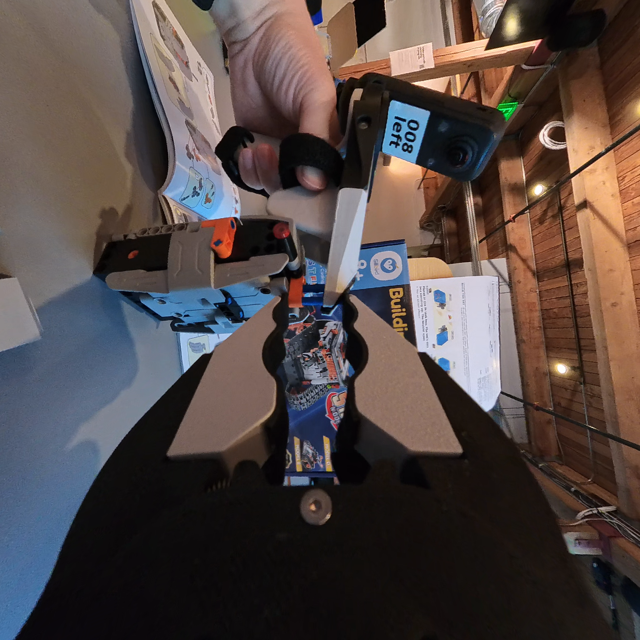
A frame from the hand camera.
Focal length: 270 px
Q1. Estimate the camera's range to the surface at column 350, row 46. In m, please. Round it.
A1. 1.9 m

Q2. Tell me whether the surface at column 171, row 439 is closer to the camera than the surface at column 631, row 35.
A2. Yes

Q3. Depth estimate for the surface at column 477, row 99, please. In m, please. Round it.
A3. 4.1 m

